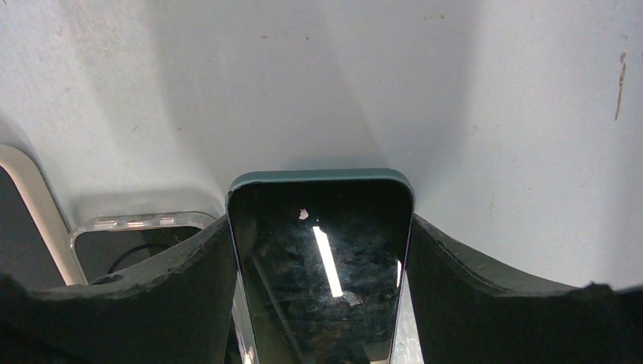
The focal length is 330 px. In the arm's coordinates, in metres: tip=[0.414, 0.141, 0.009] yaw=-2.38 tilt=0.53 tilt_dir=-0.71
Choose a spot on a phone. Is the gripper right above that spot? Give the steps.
Phone: at (320, 221)
Where the gripper would land: (322, 221)
Error right in the image ≈ 0.001 m
Error up in the image ≈ 0.008 m
Image right, in the arm's axes = (cos(yaw), sin(yaw)) = (cos(-2.38), sin(-2.38)) = (-0.724, -0.690)
Image up, in the arm's axes = (-sin(yaw), cos(yaw)) = (0.690, -0.724)
Move = error right × image right + error up × image up = 0.001 × (-0.724, -0.690) + 0.008 × (0.690, -0.724) = (0.005, -0.006) m
New position = tip + move = (0.414, 0.141) + (0.005, -0.006) = (0.419, 0.135) m
Distance to move = √(0.005² + (-0.006)²) = 0.008 m
Lined up (within 0.02 m)? 0.008 < 0.02, so yes
